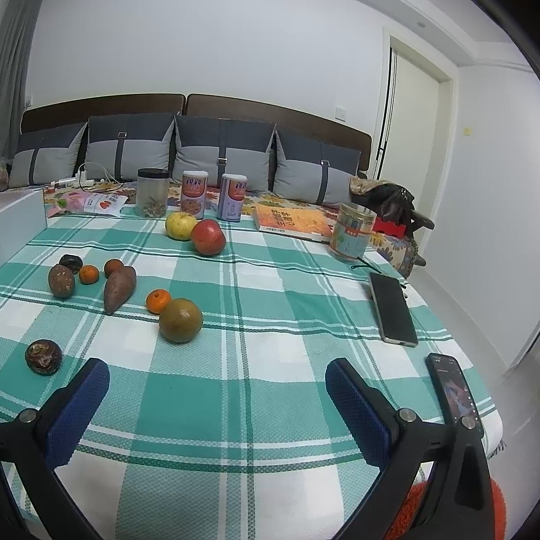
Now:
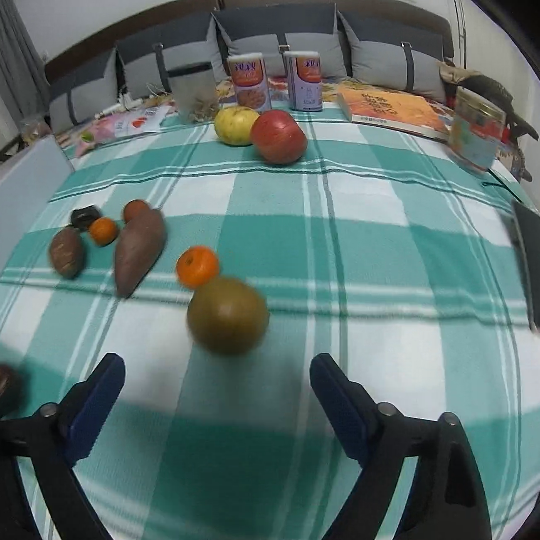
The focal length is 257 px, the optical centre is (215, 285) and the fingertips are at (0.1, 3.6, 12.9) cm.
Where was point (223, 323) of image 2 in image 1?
[182, 316]
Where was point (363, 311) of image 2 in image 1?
[253, 328]
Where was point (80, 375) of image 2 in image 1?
[75, 356]
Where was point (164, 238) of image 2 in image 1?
[134, 286]
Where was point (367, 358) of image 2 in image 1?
[256, 346]
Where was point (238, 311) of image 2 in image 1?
[191, 314]
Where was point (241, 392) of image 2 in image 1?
[188, 360]
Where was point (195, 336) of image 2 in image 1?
[163, 327]
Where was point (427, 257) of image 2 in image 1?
[295, 306]
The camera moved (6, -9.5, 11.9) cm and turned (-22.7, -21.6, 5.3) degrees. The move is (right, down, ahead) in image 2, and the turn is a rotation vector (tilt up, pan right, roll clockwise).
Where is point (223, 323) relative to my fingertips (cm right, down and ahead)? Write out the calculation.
Same point in image 1: (182, 316)
Lens distortion: small
Corrected for the turn = (182, 316) rotated by (22.7, 21.6, -5.3) degrees = (280, 209)
Parallax in y = 209 - 323 = -114 px
Pixels from centre = 209 - 285 = -76 px
Depth = (focal length · move down - pixels from centre · move ahead) / parallax = (257 · (-9.5) - (-76) · 11.9) / (-114) = (-2441.5 - (-904.4)) / (-114) = -1537.1 / (-114) = 13.5 cm
Right of the camera = (x - centre x) · depth / focal length = (223 - 215) · 13.5 / 257 = 0.4 cm
Down from the camera = (y - centre y) · depth / focal length = (323 - 285) · 13.5 / 257 = 2.0 cm
From the fingertips = (right, down, depth) - fingertips = (0.4, 2.0, 13.5) - (0.1, 3.6, 12.9) = (0.3, -1.6, 0.6) cm
Is that point where the fingertips would close? maybe
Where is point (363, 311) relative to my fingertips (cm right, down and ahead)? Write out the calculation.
Same point in image 1: (253, 328)
Lens distortion: large, but it mostly cancels out here
Corrected for the turn = (253, 328) rotated by (22.7, 21.6, -5.3) degrees = (366, 213)
Parallax in y = 213 - 311 = -98 px
Pixels from centre = 213 - 285 = -72 px
Depth = (focal length · move down - pixels from centre · move ahead) / parallax = (257 · (-9.5) - (-72) · 11.9) / (-98) = (-2441.5 - (-856.8)) / (-98) = -1584.7 / (-98) = 16.2 cm
Right of the camera ≈ 10.6 cm
Down from the camera ≈ 1.9 cm
From the fingertips = (right, down, depth) - fingertips = (10.6, 1.9, 16.2) - (0.1, 3.6, 12.9) = (10.5, -1.7, 3.3) cm
Is that point where the fingertips would close? no
